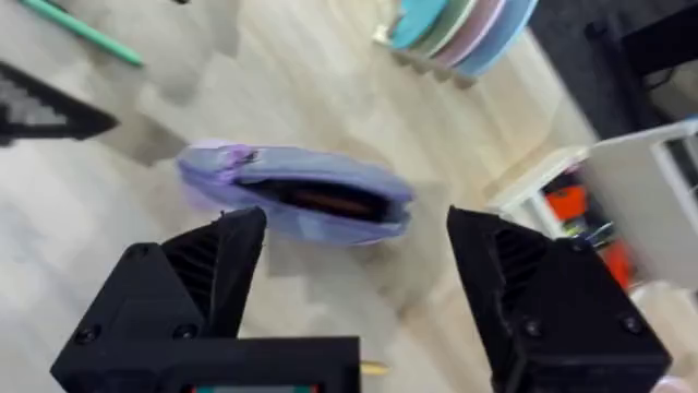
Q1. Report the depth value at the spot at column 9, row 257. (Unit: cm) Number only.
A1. 38.5

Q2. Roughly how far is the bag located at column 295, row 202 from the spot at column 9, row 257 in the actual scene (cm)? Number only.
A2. 28.3

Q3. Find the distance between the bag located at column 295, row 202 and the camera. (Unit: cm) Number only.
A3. 37.5

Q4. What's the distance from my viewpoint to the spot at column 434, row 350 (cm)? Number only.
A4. 45.4

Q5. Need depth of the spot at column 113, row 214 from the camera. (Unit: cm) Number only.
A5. 39.9

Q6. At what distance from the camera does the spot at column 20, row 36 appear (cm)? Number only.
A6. 38.5

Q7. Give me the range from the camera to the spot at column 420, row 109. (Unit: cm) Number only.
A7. 44.5

